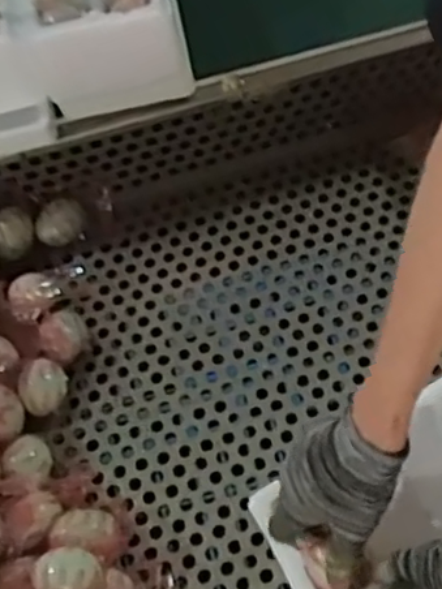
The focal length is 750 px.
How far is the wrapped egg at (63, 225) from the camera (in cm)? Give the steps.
Opposite edges: (60, 197), (60, 248)
Actual size ~ 5.7 cm
Apparent size = 248 - 197 = 51 px
Distance from the camera = focal length * actual size / apparent size = 750 * 5.7 / 51 = 83.8 cm
